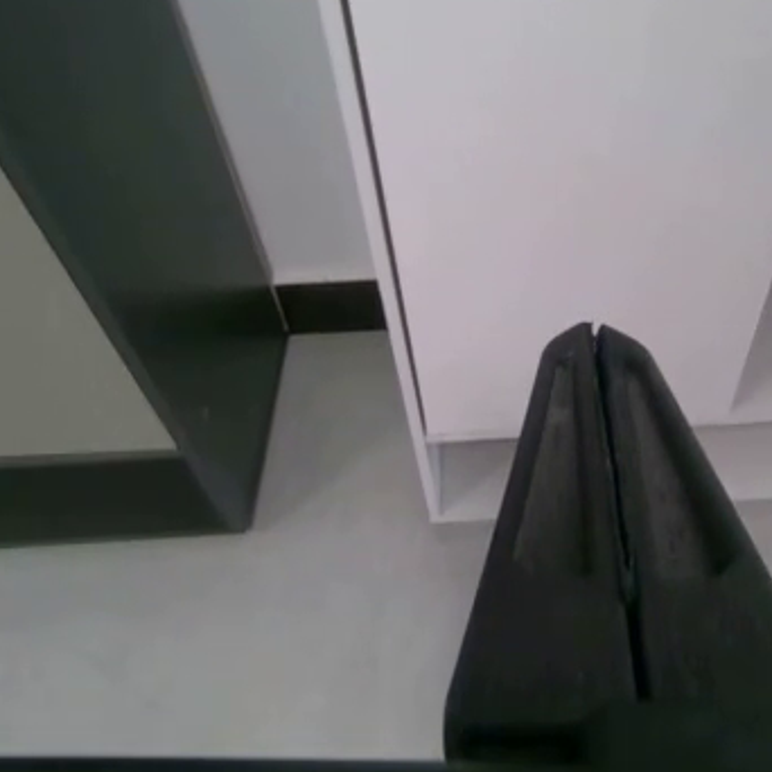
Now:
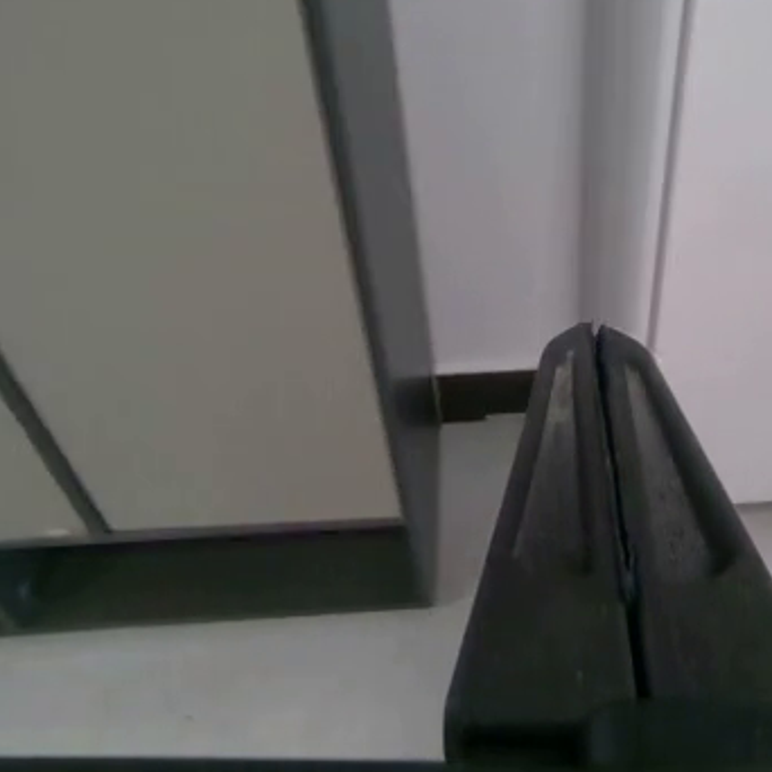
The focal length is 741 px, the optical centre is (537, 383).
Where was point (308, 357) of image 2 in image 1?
[5, 288]
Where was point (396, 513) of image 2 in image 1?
[169, 444]
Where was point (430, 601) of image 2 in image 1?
[240, 527]
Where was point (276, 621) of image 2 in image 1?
[84, 548]
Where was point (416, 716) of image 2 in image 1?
[214, 645]
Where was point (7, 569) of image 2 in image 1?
out of view
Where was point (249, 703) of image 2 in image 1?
[46, 631]
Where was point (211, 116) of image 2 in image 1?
out of view
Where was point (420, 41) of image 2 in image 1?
out of view
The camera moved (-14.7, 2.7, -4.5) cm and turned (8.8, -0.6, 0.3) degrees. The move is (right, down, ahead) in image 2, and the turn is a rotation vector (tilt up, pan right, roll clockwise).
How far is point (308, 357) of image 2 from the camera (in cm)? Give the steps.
In image 1: (5, 288)
Lens distortion: small
With the camera's turn undone = (5, 288) rotated by (-8.8, 0.6, -0.3) degrees = (20, 405)
Disparity in x = 20 − 308 = -288 px
Pixels from centre = 20 − 537 = -517 px
Depth = (focal length × move right − pixels from centre × move ahead) / disparity = (741 × (-14.7) − (-517) × (-4.5)) / (-288) = (-10892.7 − 2326.5) / (-288) = -13219.2 / (-288) = 45.9 cm
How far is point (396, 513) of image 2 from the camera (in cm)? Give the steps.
In image 1: (169, 444)
Lens distortion: small
With the camera's turn undone = (169, 444) rotated by (-8.8, 0.6, -0.3) degrees = (170, 562)
Disparity in x = 170 − 396 = -226 px
Pixels from centre = 170 − 537 = -367 px
Depth = (focal length × move right − pixels from centre × move ahead) / disparity = (741 × (-14.7) − (-367) × (-4.5)) / (-226) = (-10892.7 − 1651.5) / (-226) = -12544.2 / (-226) = 55.5 cm
